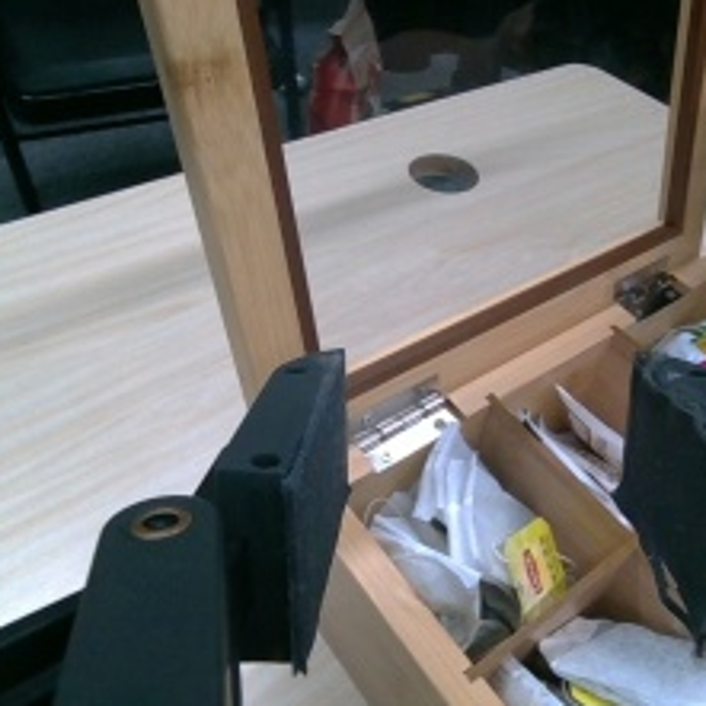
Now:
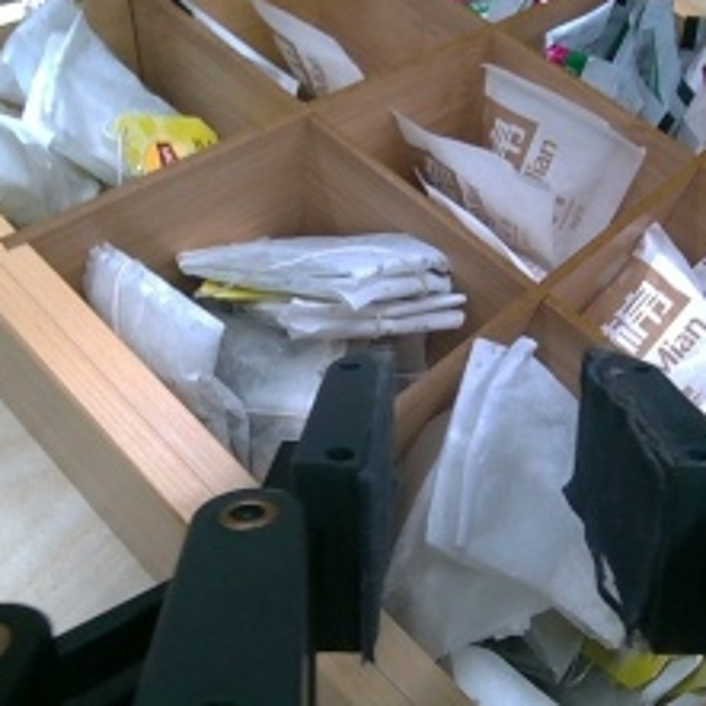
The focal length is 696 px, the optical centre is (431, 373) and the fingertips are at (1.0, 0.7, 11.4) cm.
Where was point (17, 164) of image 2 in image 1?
[452, 590]
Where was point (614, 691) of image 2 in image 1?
out of view
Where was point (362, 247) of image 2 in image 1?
out of view
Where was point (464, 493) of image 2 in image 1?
out of view
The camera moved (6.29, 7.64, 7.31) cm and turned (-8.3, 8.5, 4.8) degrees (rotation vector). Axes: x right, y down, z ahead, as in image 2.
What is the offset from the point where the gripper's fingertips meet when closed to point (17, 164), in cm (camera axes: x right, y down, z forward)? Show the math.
Same point in image 1: (452, 590)
Lens distortion: small
Corrected for the turn = (452, 590) rotated by (8.3, -8.5, -4.8) degrees = (363, 486)
Disparity in x = 363 - 17 = 346 px
Pixels from centre = 363 - 431 = -68 px
Depth = (focal length * move right - pixels from centre * move ahead) / disparity = (696 * 6.29 - (-68) * 7.31) / 346 = (4377.84 - (-497.08)) / 346 = 4874.92 / 346 = 14.1 cm
Right of the camera = (x - centre x) * depth / focal length = (17 - 431) * 14.1 / 696 = -8.4 cm
Down from the camera = (y - centre y) * depth / focal length = (164 - 373) * 14.1 / 696 = -4.2 cm
From the fingertips = (right, down, depth) - fingertips = (-8.4, -4.2, 14.1) - (1.0, 0.7, 11.4) = (-9.4, -4.9, 2.7) cm
Between the fingers? no
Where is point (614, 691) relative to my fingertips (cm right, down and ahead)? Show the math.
Same point in image 1: out of view, so can't triangulate
Depth ~ 12.1 cm
Right of the camera = (x - centre x) * depth / focal length = (614 - 431) * 12.1 / 696 = 3.2 cm
Down from the camera = (y - centre y) * depth / focal length = (691 - 373) * 12.1 / 696 = 5.5 cm
From the fingertips = (right, down, depth) - fingertips = (3.2, 5.5, 12.1) - (1.0, 0.7, 11.4) = (2.2, 4.8, 0.7) cm
Between the fingers? no
